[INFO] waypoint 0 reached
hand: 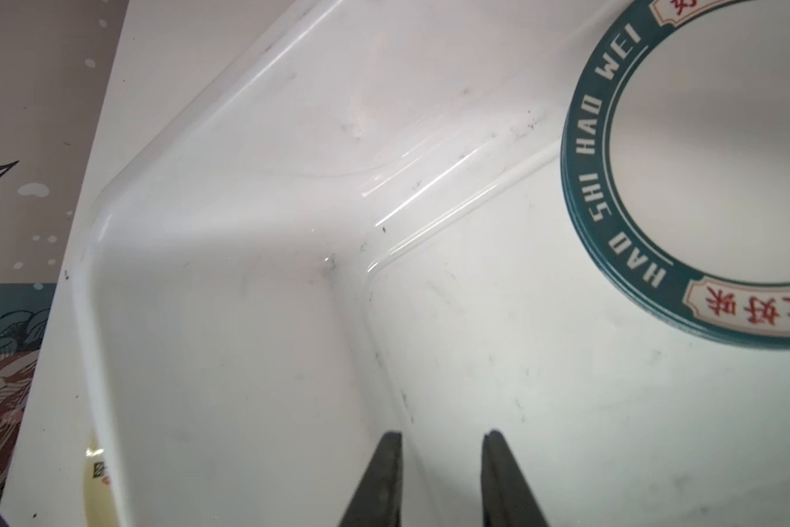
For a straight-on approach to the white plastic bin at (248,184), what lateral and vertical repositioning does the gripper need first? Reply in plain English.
In the plane normal to the approach direction, the tool must move to align with the white plastic bin at (248,184) by 10.0cm to the left and 1.2cm up.

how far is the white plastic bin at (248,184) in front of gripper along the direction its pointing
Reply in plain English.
Measured along the approach axis, the fingertips are short of the white plastic bin at (248,184) by 13.3cm.

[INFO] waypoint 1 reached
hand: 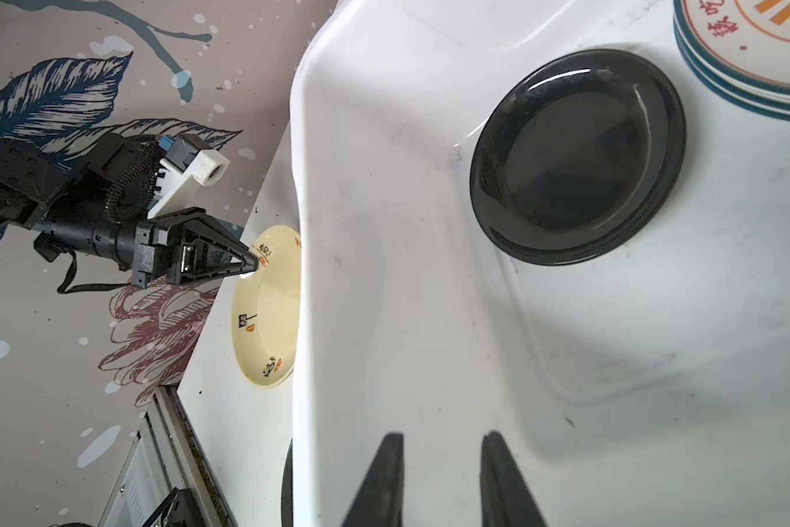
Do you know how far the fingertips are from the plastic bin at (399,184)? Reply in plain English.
Straight-line range from the fingertips to the plastic bin at (399,184): 22.8cm.

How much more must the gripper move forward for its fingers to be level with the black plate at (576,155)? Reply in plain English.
The approach-axis offset between the TCP and the black plate at (576,155) is 20.4cm.

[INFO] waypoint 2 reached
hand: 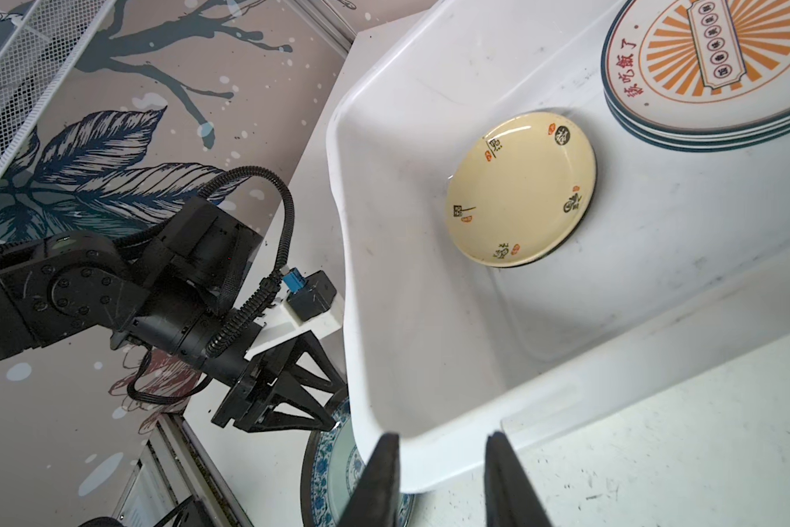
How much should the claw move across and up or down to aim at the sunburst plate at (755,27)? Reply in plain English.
Centering the claw on the sunburst plate at (755,27) means moving it 23.6cm to the right and 8.0cm up.

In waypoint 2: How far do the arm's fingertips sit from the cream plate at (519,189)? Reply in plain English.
Measured from the fingertips, the cream plate at (519,189) is 31.1cm away.

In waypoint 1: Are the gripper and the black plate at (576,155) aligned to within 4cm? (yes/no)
no

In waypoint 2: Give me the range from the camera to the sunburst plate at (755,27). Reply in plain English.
The sunburst plate at (755,27) sits 29.1cm from the camera.

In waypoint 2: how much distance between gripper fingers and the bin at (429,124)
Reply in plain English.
The gap from the gripper tips to the bin at (429,124) is around 34.6cm.

